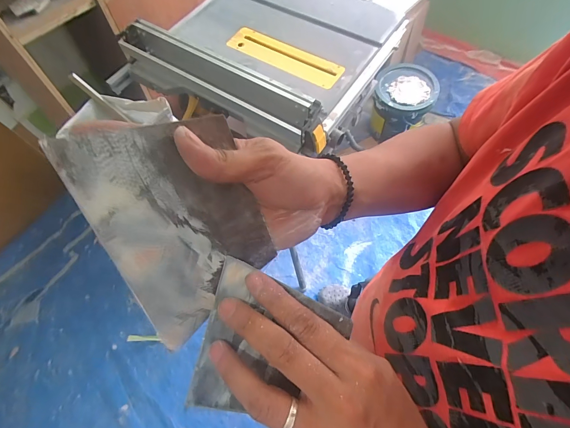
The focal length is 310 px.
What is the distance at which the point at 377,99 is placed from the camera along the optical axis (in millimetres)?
1502

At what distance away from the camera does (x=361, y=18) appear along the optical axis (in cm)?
92.9

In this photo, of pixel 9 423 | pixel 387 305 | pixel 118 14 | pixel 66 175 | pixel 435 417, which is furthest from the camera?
pixel 9 423

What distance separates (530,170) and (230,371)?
0.24 meters

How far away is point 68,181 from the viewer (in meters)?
0.15

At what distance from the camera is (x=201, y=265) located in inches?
8.32

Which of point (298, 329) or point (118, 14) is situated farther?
point (118, 14)

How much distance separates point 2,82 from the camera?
1.14 meters

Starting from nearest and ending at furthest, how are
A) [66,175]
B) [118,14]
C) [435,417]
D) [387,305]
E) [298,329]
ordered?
[66,175], [298,329], [435,417], [387,305], [118,14]

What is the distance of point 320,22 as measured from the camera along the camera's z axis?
35.92 inches

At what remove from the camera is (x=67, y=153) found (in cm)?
14.9

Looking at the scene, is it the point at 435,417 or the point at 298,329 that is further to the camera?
the point at 435,417

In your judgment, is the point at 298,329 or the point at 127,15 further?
the point at 127,15

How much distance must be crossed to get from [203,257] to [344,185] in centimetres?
13.2

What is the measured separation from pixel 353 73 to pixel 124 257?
0.83 meters

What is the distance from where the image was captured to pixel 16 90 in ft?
3.85

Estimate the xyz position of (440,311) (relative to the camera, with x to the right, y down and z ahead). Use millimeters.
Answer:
(129, 81, 258)

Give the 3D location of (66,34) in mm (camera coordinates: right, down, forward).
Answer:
(-854, -701, 1211)

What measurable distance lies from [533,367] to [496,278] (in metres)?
0.06

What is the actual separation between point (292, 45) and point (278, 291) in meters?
0.86

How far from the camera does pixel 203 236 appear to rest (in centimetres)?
20.9

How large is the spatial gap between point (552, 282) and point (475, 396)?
3.80 inches

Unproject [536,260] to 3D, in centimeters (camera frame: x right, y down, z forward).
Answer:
(15.5, 2.9, 19.0)
